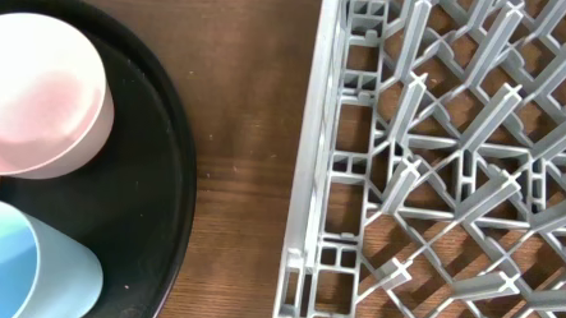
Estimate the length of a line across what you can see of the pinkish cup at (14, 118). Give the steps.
True span: about 11.6 cm
Opposite edges: (14, 14), (14, 175)
Apparent span = 175 - 14 = 161 px
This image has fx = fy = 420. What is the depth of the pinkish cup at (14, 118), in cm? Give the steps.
Depth = focal length * true span / apparent span = 420 * 11.6 / 161 = 30.3 cm
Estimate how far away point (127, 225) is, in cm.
30.8
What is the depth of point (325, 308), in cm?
28.7
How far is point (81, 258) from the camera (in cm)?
27.2
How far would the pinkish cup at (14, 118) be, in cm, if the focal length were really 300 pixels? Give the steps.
Depth = focal length * true span / apparent span = 300 * 11.6 / 161 = 21.6 cm
